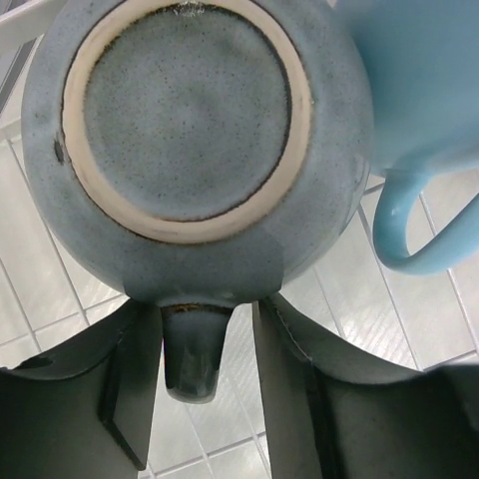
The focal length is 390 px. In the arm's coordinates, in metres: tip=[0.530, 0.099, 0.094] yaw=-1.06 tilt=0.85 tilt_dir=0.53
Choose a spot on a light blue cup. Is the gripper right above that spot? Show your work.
Light blue cup: at (440, 57)
Spot straight below the gripper: (207, 290)
Gap right in the picture ≈ 0.051 m
Gap up in the picture ≈ 0.058 m
Picture right, in the arm's axes = (cos(yaw), sin(yaw)) = (cos(-1.06), sin(-1.06)) = (0.489, -0.872)
Picture up, in the arm's axes = (-sin(yaw), cos(yaw)) = (0.872, 0.489)
Move = gap right · picture right + gap up · picture up = 0.051 · (0.489, -0.872) + 0.058 · (0.872, 0.489) = (0.076, -0.016) m
Goal = tip + move = (0.530, 0.099) + (0.076, -0.016) = (0.606, 0.083) m
Length of the move = √(0.076² + (-0.016)²) = 0.078 m
Lined up (within 0.02 m)? 0.078 ≥ 0.02, so no
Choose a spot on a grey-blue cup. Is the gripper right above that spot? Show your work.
Grey-blue cup: at (198, 134)
Spot straight below the gripper: (207, 290)
Gap right in the picture ≈ 0.001 m
Gap up in the picture ≈ 0.044 m
Picture right, in the arm's axes = (cos(yaw), sin(yaw)) = (cos(-1.06), sin(-1.06)) = (0.489, -0.872)
Picture up, in the arm's axes = (-sin(yaw), cos(yaw)) = (0.872, 0.489)
Move = gap right · picture right + gap up · picture up = 0.001 · (0.489, -0.872) + 0.044 · (0.872, 0.489) = (0.039, 0.021) m
Goal = tip + move = (0.530, 0.099) + (0.039, 0.021) = (0.569, 0.120) m
Length of the move = √(0.039² + 0.021²) = 0.044 m
Lined up (within 0.02 m)? 0.044 ≥ 0.02, so no
